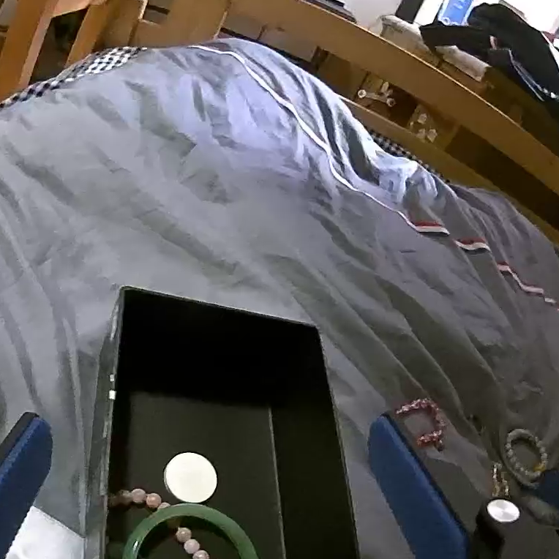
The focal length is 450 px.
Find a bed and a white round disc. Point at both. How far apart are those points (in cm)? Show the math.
Bed: pixel (143, 197), depth ≈ 32.6 cm
White round disc: pixel (191, 477), depth ≈ 24.0 cm
Offset in the image plane ≈ 18.0 cm
Depth offset = 32.6 − 24.0 = 8.6 cm
Distance = √(offset in the image plane² + depth offset²) = √(18.0² + 8.6²) = 19.9 cm
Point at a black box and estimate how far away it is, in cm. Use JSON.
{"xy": [334, 511], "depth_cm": 20.5}
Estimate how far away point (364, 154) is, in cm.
57.5
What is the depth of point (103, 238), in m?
0.30
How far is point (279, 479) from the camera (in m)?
0.26
